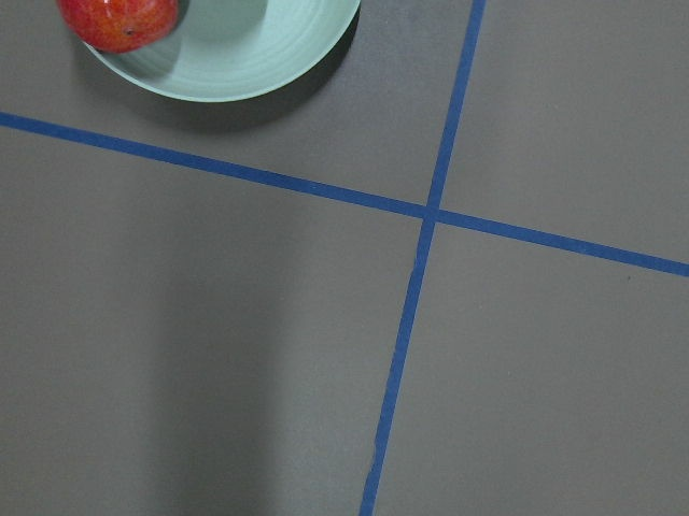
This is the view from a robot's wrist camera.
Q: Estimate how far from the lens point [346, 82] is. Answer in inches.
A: 15.5 in
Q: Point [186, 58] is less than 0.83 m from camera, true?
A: Yes
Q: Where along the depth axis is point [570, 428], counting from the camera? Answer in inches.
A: 16.0 in
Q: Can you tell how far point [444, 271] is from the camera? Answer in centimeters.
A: 40.0 cm
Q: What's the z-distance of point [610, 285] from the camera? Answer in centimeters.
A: 40.6 cm
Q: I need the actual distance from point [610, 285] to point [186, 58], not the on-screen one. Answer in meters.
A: 0.379 m
